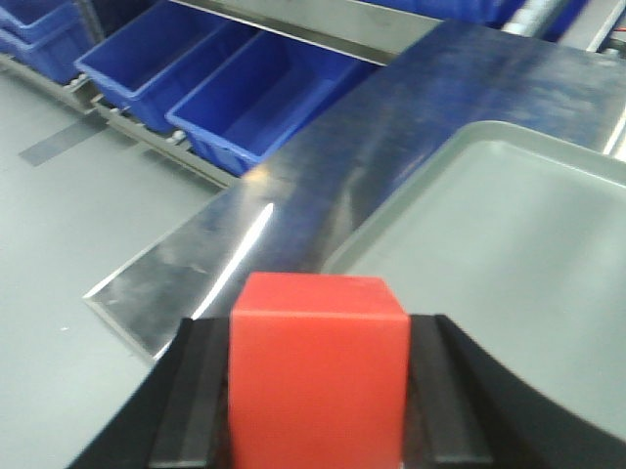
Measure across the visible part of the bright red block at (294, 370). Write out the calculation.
True size: about 3.5 cm
Opposite edges: (228, 370), (409, 370)
Apparent size = 409 - 228 = 181 px
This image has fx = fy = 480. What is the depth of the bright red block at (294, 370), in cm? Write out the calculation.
Distance = focal length * true size / apparent size = 480 * 3.5 / 181 = 9.3 cm
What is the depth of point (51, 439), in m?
1.004
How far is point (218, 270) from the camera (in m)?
0.362
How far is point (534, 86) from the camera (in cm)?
47.2
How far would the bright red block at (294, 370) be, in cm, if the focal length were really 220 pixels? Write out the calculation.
Distance = focal length * true size / apparent size = 220 * 3.5 / 181 = 4.3 cm
